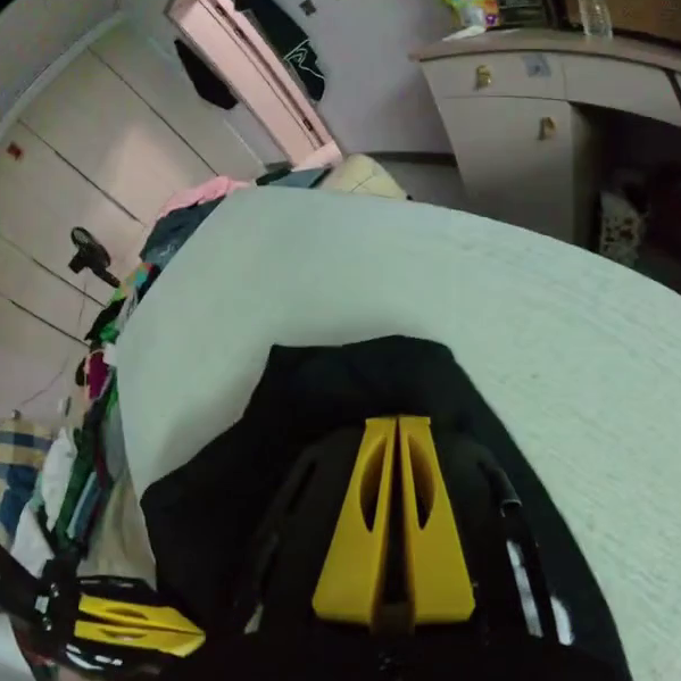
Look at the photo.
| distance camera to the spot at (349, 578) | 2 inches |
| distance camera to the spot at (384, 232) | 12 inches |
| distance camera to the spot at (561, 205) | 33 inches |
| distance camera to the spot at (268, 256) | 16 inches |
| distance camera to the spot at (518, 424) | 6 inches |
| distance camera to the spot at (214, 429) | 11 inches |
